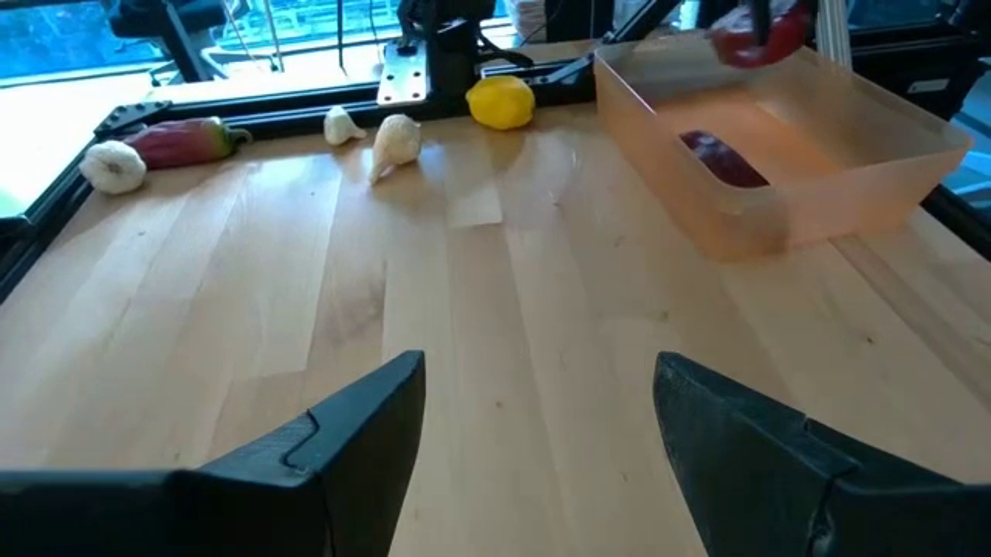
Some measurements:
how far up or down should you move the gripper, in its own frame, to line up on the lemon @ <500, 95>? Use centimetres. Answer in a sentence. In the tool frame, the vertical correction needed to align with the lemon @ <500, 95> is 6.2 centimetres up.
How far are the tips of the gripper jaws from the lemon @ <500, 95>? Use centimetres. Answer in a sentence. The distance from the fingertips to the lemon @ <500, 95> is 43.3 centimetres.
